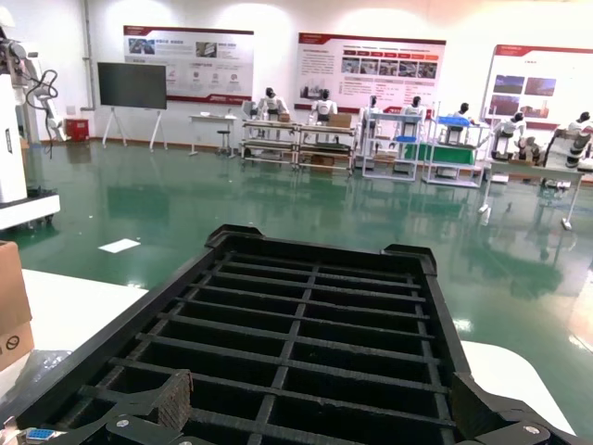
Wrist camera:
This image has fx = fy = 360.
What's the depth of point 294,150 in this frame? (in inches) 238.1 inches.
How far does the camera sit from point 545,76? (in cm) 549.3 centimeters.
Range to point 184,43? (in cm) 635.0 centimeters.
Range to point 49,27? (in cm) 577.6 centimeters.
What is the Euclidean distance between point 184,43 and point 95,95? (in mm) 1920 millimeters.
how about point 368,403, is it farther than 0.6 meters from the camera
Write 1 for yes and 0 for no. 0
